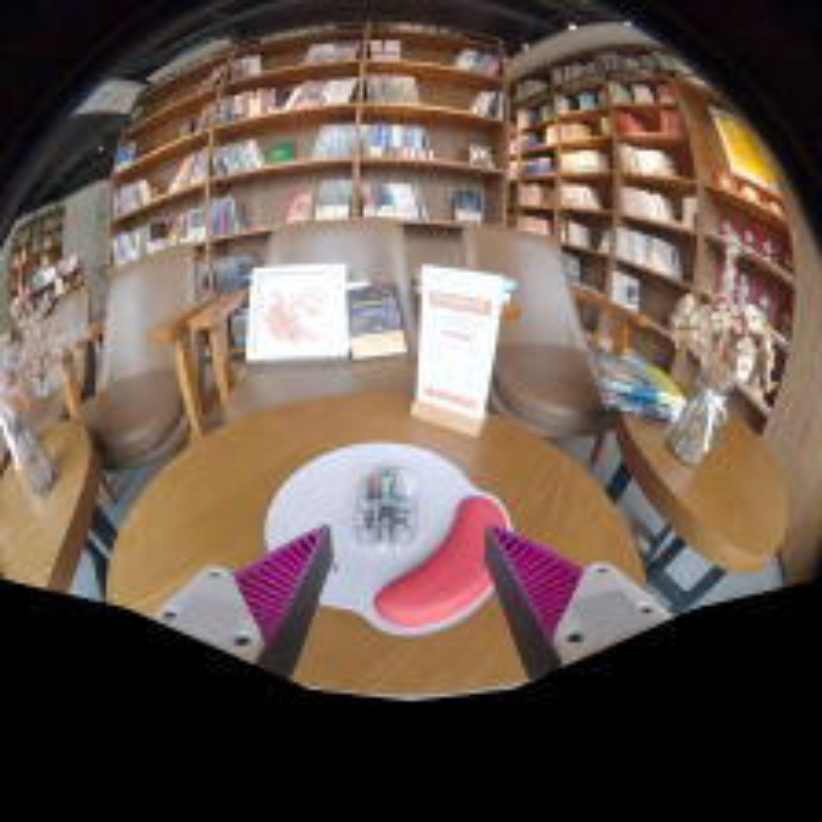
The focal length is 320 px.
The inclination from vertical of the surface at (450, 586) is 88 deg.
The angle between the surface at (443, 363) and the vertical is 0 deg.
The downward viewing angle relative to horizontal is 33 deg.
